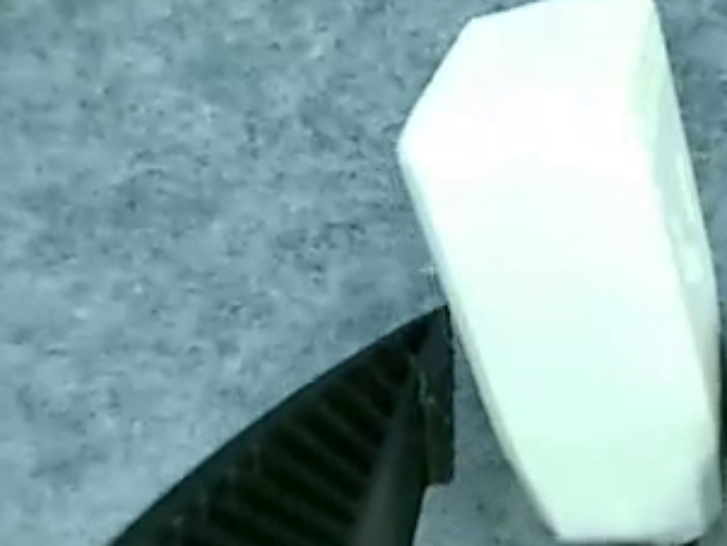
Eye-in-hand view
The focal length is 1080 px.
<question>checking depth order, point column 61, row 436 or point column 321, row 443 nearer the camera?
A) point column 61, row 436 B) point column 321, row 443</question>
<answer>B</answer>
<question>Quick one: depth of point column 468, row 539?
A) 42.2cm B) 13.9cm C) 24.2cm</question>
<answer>B</answer>
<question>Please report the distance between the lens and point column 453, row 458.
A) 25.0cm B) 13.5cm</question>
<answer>B</answer>
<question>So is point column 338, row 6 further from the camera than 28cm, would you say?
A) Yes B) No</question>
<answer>B</answer>
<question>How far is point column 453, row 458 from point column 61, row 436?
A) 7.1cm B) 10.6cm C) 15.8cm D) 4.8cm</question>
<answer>D</answer>
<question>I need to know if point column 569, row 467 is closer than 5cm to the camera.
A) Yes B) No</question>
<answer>B</answer>
